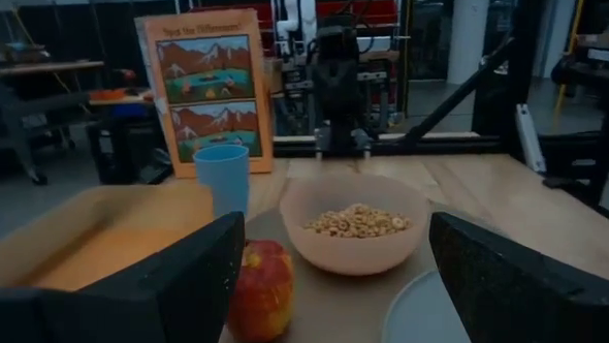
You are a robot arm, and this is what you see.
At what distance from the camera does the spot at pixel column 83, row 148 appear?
398.0cm
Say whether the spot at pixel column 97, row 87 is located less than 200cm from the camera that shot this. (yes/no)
No
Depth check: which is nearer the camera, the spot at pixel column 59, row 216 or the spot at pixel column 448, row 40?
The spot at pixel column 59, row 216
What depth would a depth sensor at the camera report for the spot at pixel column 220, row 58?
61.1cm
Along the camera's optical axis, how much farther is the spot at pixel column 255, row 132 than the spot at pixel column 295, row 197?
22.7cm
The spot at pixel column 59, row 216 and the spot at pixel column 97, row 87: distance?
405.6cm
